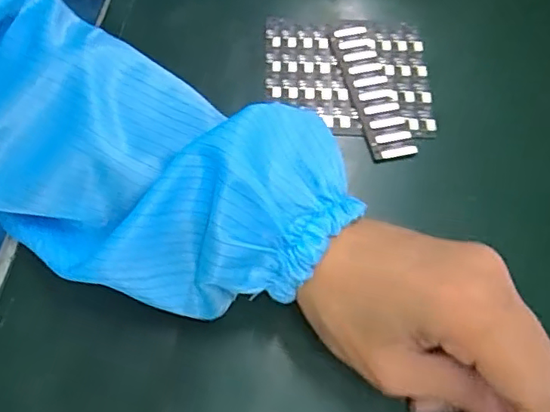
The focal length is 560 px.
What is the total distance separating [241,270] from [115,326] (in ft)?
0.269

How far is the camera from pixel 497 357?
208 millimetres

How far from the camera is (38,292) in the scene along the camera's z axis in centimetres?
27.9

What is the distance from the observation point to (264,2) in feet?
1.245

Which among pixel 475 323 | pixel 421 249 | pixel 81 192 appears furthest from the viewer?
pixel 81 192

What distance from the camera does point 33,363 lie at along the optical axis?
0.266 m

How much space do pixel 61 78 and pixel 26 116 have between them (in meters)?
0.025

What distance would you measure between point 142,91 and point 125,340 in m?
0.123

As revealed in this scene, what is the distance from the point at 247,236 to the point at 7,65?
0.480 ft

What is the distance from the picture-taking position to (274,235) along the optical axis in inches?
9.50

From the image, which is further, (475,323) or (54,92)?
(54,92)

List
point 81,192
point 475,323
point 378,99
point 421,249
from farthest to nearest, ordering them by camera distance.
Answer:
1. point 378,99
2. point 81,192
3. point 421,249
4. point 475,323

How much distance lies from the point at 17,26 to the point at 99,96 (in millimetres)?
61

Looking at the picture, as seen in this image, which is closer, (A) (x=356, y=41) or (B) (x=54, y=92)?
(B) (x=54, y=92)

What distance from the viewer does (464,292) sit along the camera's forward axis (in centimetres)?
21.3

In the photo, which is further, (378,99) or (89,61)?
(378,99)

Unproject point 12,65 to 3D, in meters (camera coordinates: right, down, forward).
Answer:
(-0.129, -0.069, 0.256)

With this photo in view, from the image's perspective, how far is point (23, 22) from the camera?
10.41 inches

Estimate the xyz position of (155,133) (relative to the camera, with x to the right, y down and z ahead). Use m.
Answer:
(-0.057, -0.034, 0.257)

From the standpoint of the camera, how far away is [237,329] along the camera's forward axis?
0.283m

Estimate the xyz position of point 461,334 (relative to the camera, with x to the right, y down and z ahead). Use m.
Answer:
(0.065, 0.044, 0.210)

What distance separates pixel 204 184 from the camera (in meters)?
0.244

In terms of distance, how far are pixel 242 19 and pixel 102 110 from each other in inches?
5.82
